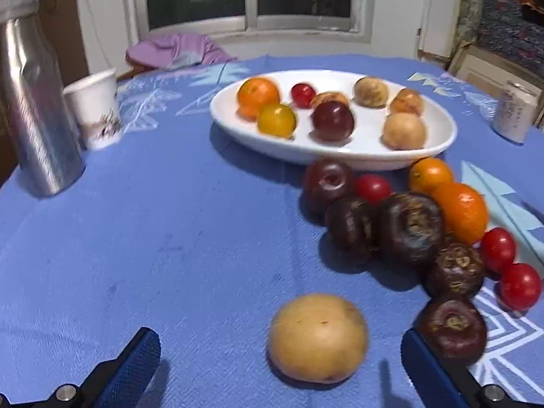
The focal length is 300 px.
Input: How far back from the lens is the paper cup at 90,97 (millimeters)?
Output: About 241 mm
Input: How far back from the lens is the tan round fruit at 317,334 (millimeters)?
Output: About 113 mm
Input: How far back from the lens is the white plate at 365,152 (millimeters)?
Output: About 189 mm
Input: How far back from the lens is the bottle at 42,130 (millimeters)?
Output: About 190 mm
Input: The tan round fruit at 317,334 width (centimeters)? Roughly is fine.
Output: About 4 cm
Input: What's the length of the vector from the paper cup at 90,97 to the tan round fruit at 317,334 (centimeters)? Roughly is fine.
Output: About 32 cm
